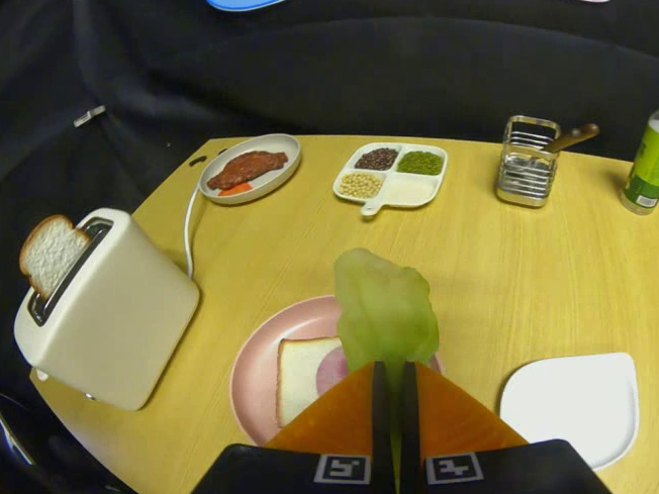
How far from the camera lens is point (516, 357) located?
0.864 ft

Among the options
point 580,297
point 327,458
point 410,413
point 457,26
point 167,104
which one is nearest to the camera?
point 327,458

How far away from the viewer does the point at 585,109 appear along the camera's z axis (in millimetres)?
428

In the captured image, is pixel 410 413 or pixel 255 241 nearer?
pixel 410 413

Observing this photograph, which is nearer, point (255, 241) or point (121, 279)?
point (121, 279)

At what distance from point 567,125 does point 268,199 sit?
58.1 cm

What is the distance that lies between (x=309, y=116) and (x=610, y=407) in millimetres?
771

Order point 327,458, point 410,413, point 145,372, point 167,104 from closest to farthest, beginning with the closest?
point 327,458
point 410,413
point 145,372
point 167,104

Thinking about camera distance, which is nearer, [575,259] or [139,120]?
[575,259]

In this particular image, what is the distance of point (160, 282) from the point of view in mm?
340

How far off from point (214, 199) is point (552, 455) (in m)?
0.58

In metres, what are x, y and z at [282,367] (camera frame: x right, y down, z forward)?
(-0.049, 0.130, 0.297)

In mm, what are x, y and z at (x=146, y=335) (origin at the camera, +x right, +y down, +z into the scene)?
(-212, 113, 321)

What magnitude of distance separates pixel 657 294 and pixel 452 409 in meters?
0.36

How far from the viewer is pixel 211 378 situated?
1.080 ft

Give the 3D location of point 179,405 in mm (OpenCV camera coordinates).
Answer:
(-182, 204, 310)

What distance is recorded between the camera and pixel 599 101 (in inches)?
15.75

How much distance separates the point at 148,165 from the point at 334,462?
1126mm

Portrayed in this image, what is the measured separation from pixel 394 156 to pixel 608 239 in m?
0.37

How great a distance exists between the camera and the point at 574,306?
0.28 metres

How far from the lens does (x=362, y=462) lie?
2.71 inches

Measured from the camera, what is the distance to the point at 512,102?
1.599 feet

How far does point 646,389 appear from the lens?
17.9 centimetres
